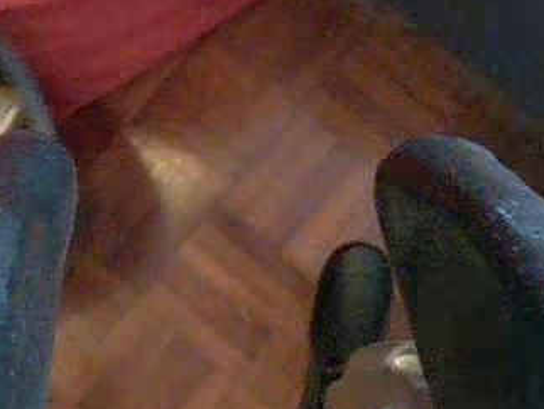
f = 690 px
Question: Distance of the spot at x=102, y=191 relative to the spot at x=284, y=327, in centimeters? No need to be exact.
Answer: My estimate is 22 cm.

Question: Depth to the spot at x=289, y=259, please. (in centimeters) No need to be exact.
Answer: About 68 cm from the camera.

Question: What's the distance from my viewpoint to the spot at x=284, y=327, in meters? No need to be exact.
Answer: Close to 0.67 m.

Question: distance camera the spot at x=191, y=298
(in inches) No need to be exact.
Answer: The camera is 26 in from the spot at x=191, y=298.

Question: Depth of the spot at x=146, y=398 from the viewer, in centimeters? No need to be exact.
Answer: Maybe 66 cm.

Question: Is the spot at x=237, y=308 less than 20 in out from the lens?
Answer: no

